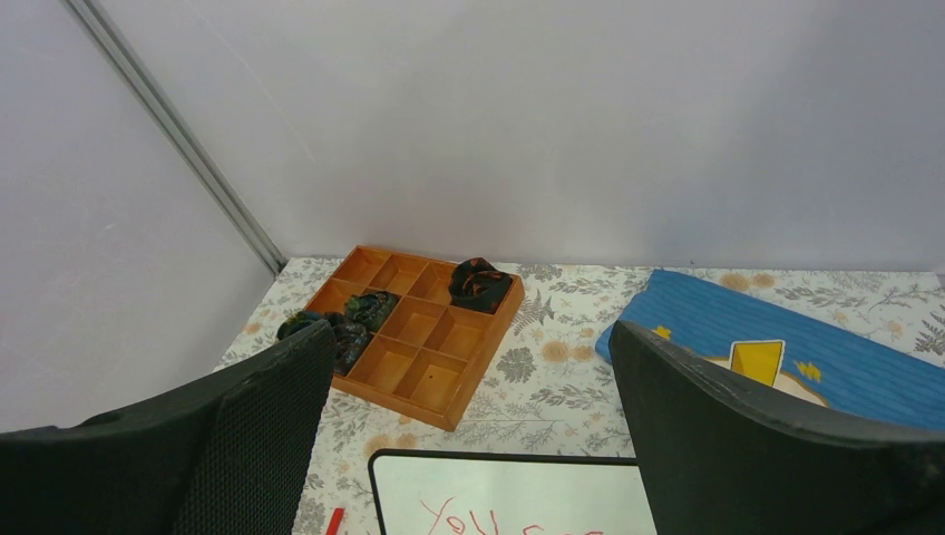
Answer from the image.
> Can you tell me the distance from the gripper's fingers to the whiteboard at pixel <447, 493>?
34.7 centimetres
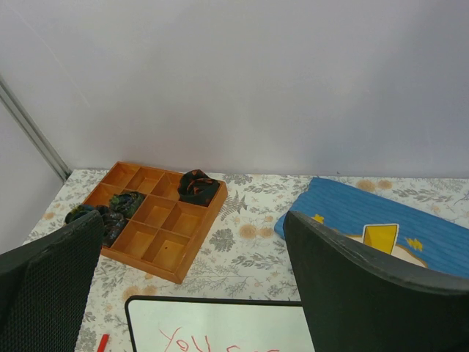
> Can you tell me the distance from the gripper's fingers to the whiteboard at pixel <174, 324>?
34.9 centimetres
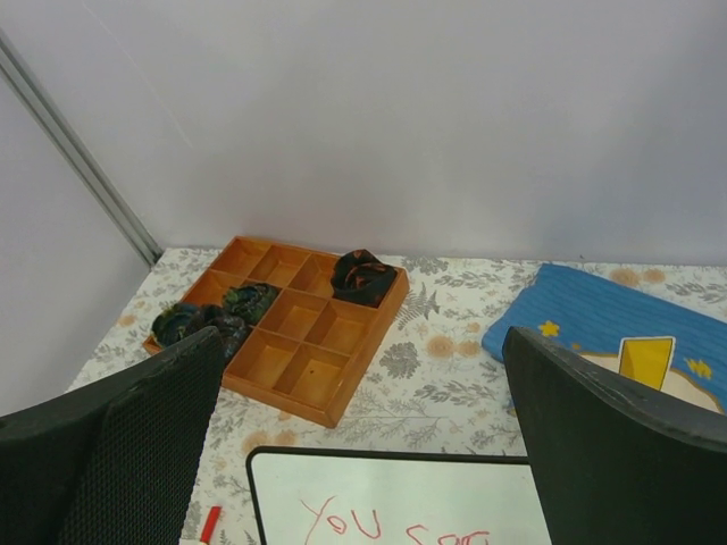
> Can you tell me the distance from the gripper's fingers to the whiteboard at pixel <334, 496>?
33.6 centimetres
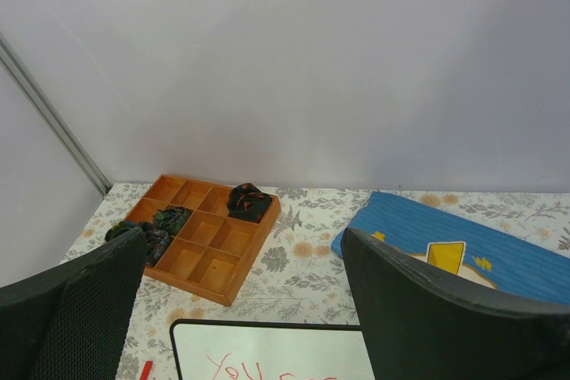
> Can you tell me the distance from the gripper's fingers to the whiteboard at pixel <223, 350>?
34.9 centimetres
